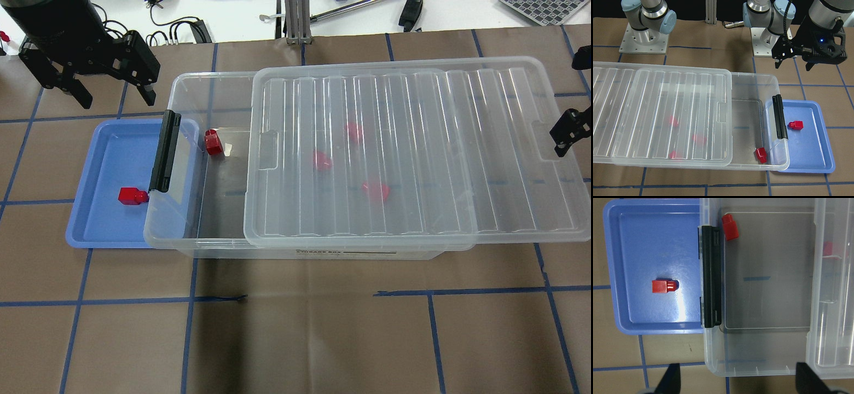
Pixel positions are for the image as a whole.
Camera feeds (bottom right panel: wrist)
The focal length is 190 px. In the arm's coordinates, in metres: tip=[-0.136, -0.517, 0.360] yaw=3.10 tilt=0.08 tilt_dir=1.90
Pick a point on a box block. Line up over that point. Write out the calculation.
Box block: at (730, 226)
Where the gripper would land: (725, 294)
Gap right in the picture ≈ 0.013 m
Gap up in the picture ≈ 0.169 m
Picture right, in the arm's axes = (cos(yaw), sin(yaw)) = (cos(3.10), sin(3.10)) = (-0.999, 0.042)
Picture up, in the arm's axes = (-sin(yaw), cos(yaw)) = (-0.042, -0.999)
Move = gap right · picture right + gap up · picture up = 0.013 · (-0.999, 0.042) + 0.169 · (-0.042, -0.999) = (-0.020, -0.168) m
New position = tip + move = (-0.136, -0.517) + (-0.020, -0.168) = (-0.156, -0.685) m
Distance to move = √((-0.020)² + (-0.168)²) = 0.169 m
Already lined up (within 0.02 m)? 0.169 ≥ 0.02, so no
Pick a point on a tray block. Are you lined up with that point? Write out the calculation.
Tray block: at (663, 286)
Where the gripper would land: (725, 294)
Gap right in the picture ≈ -0.157 m
Gap up in the picture ≈ 0.027 m
Picture right, in the arm's axes = (cos(yaw), sin(yaw)) = (cos(3.10), sin(3.10)) = (-0.999, 0.042)
Picture up, in the arm's axes = (-sin(yaw), cos(yaw)) = (-0.042, -0.999)
Move = gap right · picture right + gap up · picture up = -0.157 · (-0.999, 0.042) + 0.027 · (-0.042, -0.999) = (0.156, -0.034) m
New position = tip + move = (-0.136, -0.517) + (0.156, -0.034) = (0.020, -0.551) m
Distance to move = √(0.156² + (-0.034)²) = 0.160 m
Lined up (within 0.02 m)? 0.160 ≥ 0.02, so no
